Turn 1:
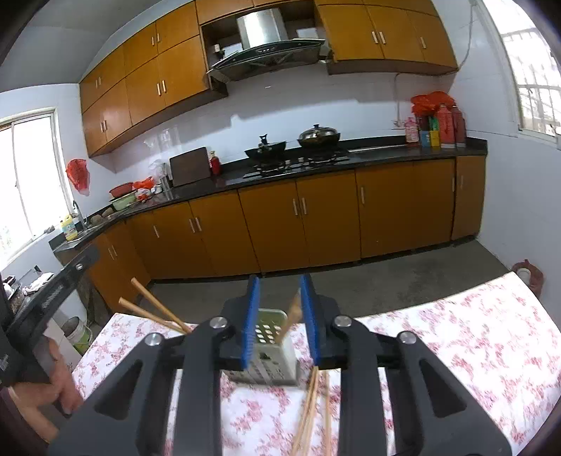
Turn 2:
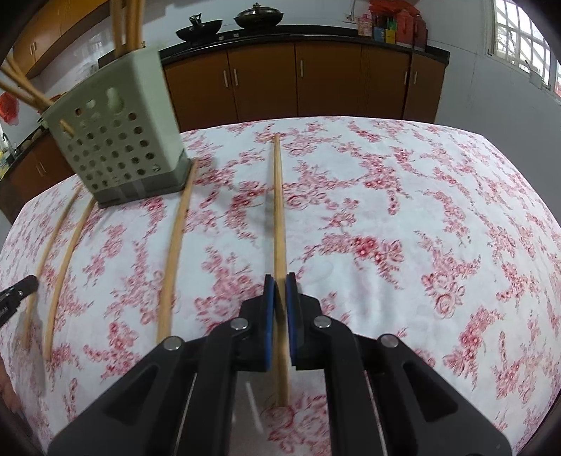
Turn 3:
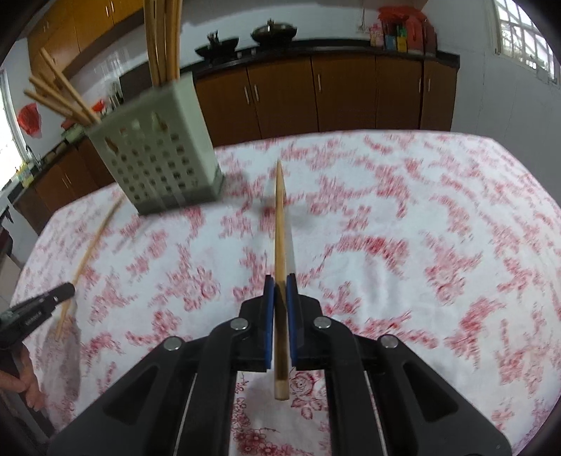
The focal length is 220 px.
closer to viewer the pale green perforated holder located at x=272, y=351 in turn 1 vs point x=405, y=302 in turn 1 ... The pale green perforated holder located at x=272, y=351 in turn 1
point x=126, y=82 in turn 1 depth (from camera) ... 1.24 m
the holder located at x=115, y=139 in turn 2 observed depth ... 0.14 m
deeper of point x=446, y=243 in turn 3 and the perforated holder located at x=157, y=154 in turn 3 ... The perforated holder located at x=157, y=154 in turn 3
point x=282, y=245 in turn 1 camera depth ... 1.53 m
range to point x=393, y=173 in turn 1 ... 1.23 m
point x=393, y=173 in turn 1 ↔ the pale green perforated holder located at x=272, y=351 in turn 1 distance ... 1.33 m
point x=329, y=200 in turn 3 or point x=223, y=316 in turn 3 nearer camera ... Point x=223, y=316 in turn 3
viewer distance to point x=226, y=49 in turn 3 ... 1.02 m
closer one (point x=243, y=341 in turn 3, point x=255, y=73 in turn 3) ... Point x=243, y=341 in turn 3
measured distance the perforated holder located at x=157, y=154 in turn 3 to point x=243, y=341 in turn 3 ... 0.21 m
